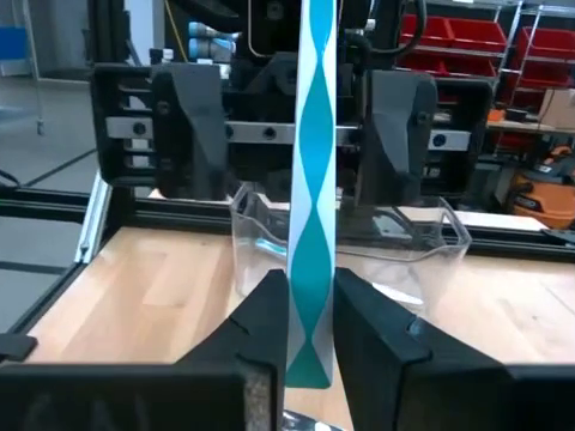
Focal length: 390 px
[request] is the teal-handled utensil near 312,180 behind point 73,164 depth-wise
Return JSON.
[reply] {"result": false}
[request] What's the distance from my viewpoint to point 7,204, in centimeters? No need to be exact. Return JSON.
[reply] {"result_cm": 56}
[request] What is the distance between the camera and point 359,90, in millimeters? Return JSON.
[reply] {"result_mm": 161}
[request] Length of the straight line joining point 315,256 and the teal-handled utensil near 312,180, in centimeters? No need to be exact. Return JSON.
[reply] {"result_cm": 2}
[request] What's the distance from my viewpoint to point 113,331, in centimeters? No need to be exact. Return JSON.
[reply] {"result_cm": 37}
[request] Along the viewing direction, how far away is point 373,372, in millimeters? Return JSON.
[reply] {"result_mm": 72}
